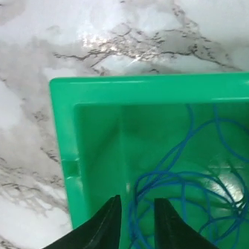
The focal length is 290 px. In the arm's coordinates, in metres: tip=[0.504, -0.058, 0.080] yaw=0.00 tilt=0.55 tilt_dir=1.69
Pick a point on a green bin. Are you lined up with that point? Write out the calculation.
Green bin: at (91, 98)
Where the gripper would land: (148, 170)
Error right in the picture ≈ -0.014 m
Error up in the picture ≈ 0.056 m
Picture right, in the arm's axes = (cos(yaw), sin(yaw)) = (cos(0.00), sin(0.00)) = (1.000, 0.000)
Picture up, in the arm's axes = (-sin(yaw), cos(yaw)) = (0.000, 1.000)
Move = error right × picture right + error up × picture up = -0.014 × (1.000, 0.000) + 0.056 × (0.000, 1.000) = (-0.014, 0.056) m
New position = tip + move = (0.504, -0.058) + (-0.014, 0.056) = (0.490, -0.002) m
Distance to move = √((-0.014)² + 0.056²) = 0.058 m
Lined up (within 0.02 m)? 0.058 ≥ 0.02, so no
